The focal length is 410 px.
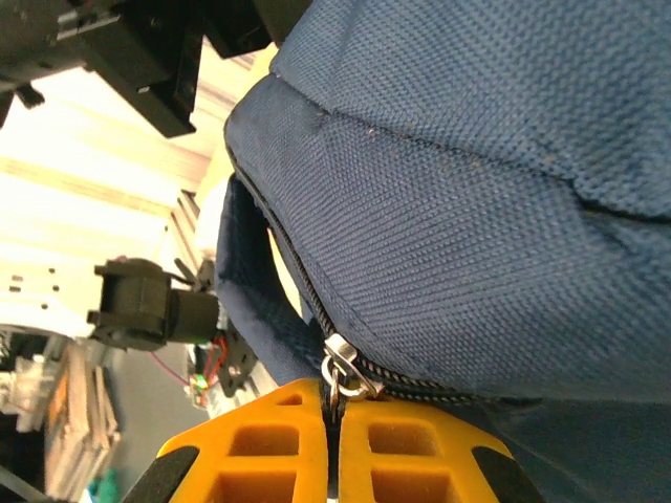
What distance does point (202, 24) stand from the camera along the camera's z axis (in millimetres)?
126

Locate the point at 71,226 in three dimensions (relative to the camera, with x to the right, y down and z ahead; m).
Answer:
(-0.433, -0.037, 0.680)

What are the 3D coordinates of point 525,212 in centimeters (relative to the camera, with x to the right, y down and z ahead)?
(2.4, -0.4, 5.0)

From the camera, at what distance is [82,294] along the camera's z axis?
386 mm

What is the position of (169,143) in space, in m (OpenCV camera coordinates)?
(-0.271, -0.176, 0.681)

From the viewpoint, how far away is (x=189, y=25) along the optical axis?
116 mm

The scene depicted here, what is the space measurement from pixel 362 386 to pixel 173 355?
1.957 feet

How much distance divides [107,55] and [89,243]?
712 mm

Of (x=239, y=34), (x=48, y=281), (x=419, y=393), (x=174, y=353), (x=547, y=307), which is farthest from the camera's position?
(x=174, y=353)

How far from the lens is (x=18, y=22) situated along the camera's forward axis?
0.389ft

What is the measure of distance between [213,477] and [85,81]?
0.682 meters

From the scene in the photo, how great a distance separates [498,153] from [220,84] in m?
0.703

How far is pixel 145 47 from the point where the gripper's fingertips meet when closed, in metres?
0.094

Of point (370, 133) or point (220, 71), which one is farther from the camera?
point (220, 71)

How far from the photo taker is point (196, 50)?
126mm

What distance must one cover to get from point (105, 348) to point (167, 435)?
1.024 ft

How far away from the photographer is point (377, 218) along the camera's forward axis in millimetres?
65

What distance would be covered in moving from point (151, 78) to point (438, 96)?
0.083m

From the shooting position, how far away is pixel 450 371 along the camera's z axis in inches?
2.51

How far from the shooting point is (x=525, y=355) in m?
0.056

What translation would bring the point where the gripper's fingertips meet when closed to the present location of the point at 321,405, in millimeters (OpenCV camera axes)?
(-3, -5, -17)

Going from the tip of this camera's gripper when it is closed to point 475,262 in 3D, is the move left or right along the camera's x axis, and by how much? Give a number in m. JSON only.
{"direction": "right", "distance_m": 0.018}

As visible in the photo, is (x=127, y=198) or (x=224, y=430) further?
(x=127, y=198)

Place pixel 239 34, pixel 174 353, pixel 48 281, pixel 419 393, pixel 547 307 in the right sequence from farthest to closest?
pixel 174 353 > pixel 48 281 > pixel 239 34 > pixel 419 393 > pixel 547 307

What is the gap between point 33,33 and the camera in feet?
0.399

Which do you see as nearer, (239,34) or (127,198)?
(239,34)

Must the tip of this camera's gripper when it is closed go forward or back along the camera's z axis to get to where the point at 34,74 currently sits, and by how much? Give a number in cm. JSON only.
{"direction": "forward", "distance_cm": 4.5}
